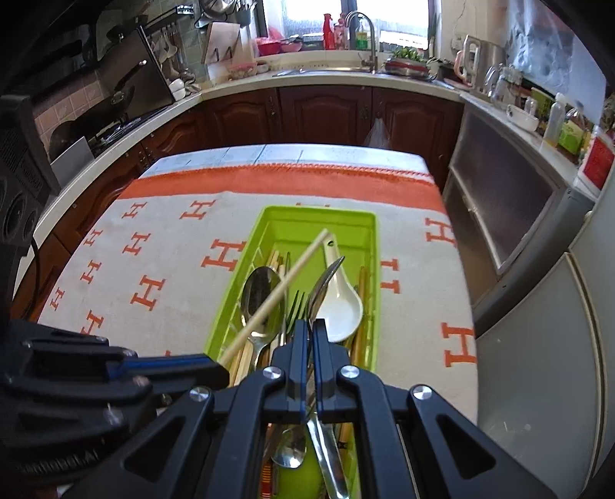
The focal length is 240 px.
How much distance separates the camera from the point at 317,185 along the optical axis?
33.8 cm

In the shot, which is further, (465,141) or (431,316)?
(465,141)

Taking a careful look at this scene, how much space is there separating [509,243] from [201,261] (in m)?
0.66

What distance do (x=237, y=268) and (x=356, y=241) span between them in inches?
5.02

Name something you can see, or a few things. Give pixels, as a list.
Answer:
- metal spoon (325, 286)

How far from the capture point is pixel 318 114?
80.2 centimetres

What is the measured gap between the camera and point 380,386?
0.07 metres

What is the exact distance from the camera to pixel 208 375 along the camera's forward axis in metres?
0.10

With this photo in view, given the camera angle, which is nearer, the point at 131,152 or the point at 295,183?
the point at 295,183

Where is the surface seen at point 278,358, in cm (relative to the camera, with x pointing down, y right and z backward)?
(4.0, -1.3, -9.3)

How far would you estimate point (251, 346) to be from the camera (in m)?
0.18

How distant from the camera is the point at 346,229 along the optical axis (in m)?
0.24

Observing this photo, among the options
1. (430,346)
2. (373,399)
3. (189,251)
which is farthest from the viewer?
(189,251)

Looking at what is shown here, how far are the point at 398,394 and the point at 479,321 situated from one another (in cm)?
74.8

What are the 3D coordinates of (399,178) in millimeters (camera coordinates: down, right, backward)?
(-139, 147, -344)

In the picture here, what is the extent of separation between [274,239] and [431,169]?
945 millimetres

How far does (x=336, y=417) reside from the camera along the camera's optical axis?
6.6 cm

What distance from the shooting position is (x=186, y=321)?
0.21 meters
